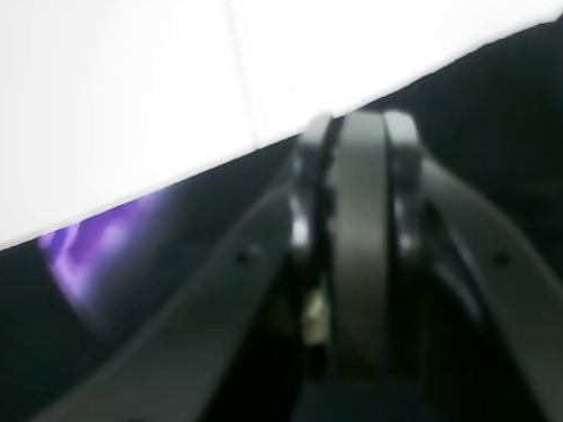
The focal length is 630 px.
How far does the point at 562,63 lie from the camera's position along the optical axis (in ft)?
0.65

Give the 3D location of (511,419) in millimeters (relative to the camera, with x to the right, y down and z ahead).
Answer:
(26, 23, 67)

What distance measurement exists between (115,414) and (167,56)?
0.756ft

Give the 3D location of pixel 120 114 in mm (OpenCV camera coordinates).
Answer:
(-68, -42, 284)

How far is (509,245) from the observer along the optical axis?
0.277 ft

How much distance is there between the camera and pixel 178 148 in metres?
0.27

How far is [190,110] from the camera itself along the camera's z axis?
0.27 meters

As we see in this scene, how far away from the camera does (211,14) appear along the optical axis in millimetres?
266

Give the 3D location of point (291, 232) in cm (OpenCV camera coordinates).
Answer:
(0.2, 0.3, 9.3)

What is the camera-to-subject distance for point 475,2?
0.720ft

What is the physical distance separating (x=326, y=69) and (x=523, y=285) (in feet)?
0.59

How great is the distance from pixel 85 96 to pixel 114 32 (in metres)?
0.03

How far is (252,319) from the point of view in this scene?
0.251ft

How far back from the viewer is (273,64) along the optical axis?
0.829 ft

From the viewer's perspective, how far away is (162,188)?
269mm
